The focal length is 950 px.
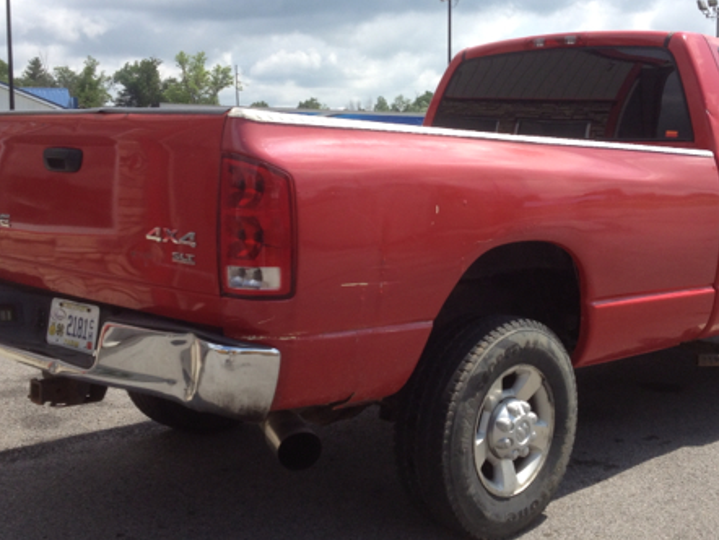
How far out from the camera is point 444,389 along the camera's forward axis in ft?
10.6

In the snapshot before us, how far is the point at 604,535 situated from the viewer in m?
3.53

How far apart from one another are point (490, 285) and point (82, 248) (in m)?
1.64

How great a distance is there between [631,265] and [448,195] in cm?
115

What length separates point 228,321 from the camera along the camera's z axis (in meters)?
2.81

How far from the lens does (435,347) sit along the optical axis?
3.36 m

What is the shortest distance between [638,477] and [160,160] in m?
2.55

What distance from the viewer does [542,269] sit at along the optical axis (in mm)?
3985

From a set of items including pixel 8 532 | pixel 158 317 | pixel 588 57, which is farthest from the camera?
pixel 588 57

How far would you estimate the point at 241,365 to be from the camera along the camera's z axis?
8.99 ft

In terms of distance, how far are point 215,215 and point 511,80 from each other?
2.99 meters

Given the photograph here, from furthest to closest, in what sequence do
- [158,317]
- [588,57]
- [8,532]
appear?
[588,57] > [8,532] > [158,317]

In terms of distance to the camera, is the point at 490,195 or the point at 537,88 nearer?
the point at 490,195

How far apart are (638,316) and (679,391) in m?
1.94

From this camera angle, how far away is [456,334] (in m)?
3.38

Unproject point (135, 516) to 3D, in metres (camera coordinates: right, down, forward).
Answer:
(-0.87, 0.96, 3.77)

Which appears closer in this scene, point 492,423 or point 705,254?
point 492,423

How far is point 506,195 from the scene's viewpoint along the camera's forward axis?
335 centimetres

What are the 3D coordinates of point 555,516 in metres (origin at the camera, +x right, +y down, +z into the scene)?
(0.78, 0.98, 3.75)

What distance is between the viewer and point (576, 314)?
3983mm

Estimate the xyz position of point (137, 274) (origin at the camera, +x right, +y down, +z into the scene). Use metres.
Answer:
(-0.70, 0.01, 3.06)

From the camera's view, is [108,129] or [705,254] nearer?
[108,129]

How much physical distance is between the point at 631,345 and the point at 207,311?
6.78ft
